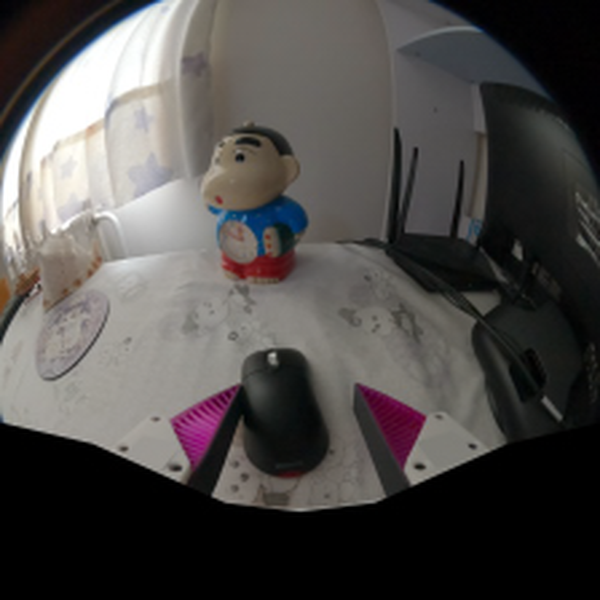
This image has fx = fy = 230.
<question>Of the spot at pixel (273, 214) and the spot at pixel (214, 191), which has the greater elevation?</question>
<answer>the spot at pixel (214, 191)</answer>
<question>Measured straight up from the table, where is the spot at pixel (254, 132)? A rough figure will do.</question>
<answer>roughly 21 centimeters</answer>
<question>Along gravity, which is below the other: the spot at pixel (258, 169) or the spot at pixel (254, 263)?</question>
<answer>the spot at pixel (254, 263)</answer>
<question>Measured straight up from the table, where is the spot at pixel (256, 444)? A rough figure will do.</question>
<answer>roughly 2 centimeters</answer>
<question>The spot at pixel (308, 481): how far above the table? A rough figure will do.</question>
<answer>roughly 0 centimeters</answer>
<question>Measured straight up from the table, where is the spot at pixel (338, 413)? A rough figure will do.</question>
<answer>roughly 0 centimeters</answer>
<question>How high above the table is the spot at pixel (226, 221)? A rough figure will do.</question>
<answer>roughly 9 centimeters</answer>
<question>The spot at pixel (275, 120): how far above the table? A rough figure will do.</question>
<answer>roughly 25 centimeters</answer>
